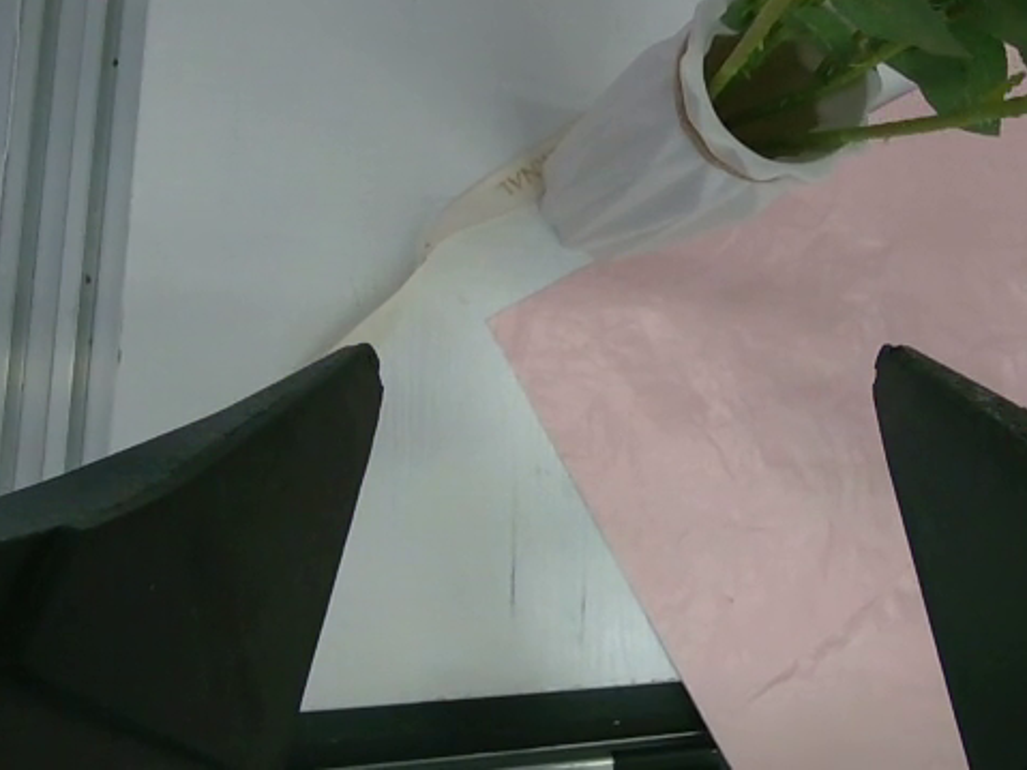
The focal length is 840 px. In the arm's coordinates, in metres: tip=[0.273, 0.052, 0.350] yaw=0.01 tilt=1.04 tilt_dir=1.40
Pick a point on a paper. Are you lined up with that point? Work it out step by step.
Paper: at (697, 378)
Where the gripper would land if lowered vertically: (454, 373)
Error right in the picture ≈ 0.143 m
Error up in the picture ≈ -0.003 m
Picture right, in the arm's axes = (cos(yaw), sin(yaw)) = (cos(0.01), sin(0.01)) = (1.000, 0.010)
Picture up, in the arm's axes = (-sin(yaw), cos(yaw)) = (-0.010, 1.000)
Move = error right * picture right + error up * picture up = 0.143 * (1.000, 0.010) + (-0.003) * (-0.010, 1.000) = (0.143, -0.002) m
New position = tip + move = (0.273, 0.052) + (0.143, -0.002) = (0.416, 0.050) m
Length of the move = sqrt(0.143^2 + (-0.002)^2) = 0.143 m
Lined up (within 0.02 m)? 0.143 >= 0.02, so no
